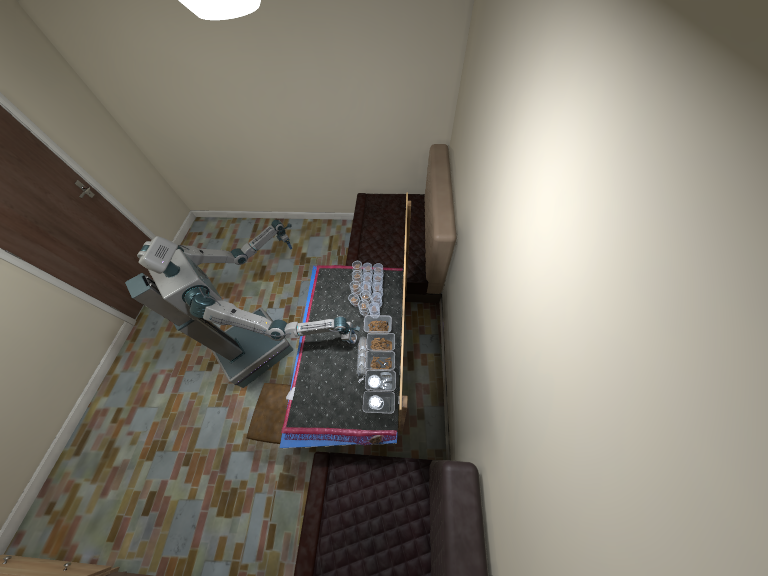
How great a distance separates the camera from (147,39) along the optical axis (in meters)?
2.012

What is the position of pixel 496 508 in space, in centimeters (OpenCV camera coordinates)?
(42.5, 83.3, 105.6)

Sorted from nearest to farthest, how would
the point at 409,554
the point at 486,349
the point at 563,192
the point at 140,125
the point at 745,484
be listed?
the point at 745,484 → the point at 563,192 → the point at 486,349 → the point at 409,554 → the point at 140,125

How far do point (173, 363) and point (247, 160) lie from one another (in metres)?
2.058

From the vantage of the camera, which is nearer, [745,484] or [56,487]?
[745,484]

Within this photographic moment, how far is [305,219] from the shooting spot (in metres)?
3.433

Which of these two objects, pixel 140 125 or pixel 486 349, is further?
pixel 140 125

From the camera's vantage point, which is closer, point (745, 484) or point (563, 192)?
point (745, 484)

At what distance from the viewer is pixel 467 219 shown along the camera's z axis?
1712 millimetres

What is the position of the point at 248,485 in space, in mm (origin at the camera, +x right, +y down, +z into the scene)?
(-989, 1441, 2040)

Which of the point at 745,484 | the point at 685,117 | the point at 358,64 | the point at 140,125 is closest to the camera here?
the point at 745,484

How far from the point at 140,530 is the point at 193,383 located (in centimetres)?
98.4

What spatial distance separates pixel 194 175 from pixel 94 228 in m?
1.029

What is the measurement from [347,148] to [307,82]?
1.941ft

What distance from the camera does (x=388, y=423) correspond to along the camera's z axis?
158.0 centimetres

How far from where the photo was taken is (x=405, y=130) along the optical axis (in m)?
2.450

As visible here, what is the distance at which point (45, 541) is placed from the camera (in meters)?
1.920

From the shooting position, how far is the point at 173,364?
8.330 feet

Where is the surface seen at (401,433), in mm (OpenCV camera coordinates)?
(136, 1133, 2176)

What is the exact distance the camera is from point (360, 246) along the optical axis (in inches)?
103.91

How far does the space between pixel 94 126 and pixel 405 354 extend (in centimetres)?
329.5

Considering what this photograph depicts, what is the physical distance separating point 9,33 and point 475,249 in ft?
10.928

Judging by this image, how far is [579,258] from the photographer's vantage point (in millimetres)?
608
